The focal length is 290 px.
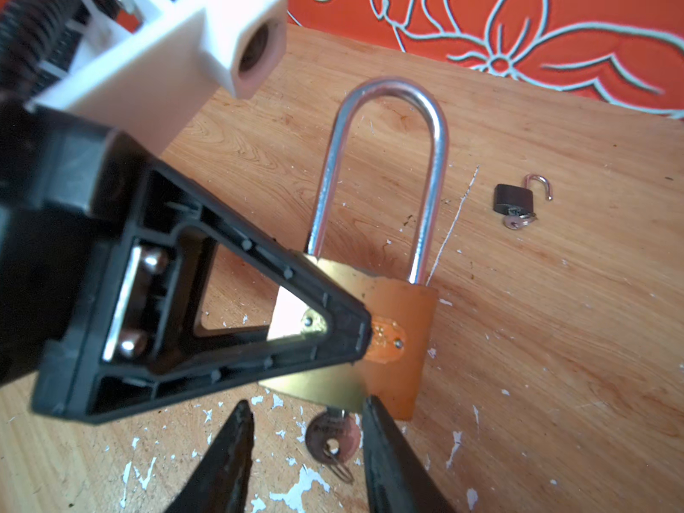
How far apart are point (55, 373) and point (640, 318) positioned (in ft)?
1.130

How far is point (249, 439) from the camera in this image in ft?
0.279

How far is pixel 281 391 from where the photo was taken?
9.5 centimetres

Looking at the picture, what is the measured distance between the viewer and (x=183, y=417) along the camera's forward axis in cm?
20.2

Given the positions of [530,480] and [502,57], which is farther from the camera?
[502,57]

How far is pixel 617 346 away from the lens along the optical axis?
9.29 inches

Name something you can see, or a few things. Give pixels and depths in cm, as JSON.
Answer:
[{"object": "key", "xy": [333, 437], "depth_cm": 10.7}, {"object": "padlock", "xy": [400, 338], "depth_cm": 10.4}, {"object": "small lock", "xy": [513, 200], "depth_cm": 29.7}]

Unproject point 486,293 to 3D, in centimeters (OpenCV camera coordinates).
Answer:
(11.8, 2.8, 25.7)

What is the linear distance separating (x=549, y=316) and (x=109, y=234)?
28.8 centimetres

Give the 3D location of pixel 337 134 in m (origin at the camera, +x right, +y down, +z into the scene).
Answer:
(-0.002, -0.044, 0.109)

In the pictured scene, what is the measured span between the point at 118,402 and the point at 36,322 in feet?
0.091

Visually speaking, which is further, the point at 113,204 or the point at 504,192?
the point at 504,192

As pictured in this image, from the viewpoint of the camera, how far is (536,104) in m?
0.399

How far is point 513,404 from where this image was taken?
0.213m

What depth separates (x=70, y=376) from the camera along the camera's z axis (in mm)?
63

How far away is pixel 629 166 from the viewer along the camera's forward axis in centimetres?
33.4

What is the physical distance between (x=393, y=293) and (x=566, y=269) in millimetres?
238

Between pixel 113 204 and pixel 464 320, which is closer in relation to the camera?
pixel 113 204
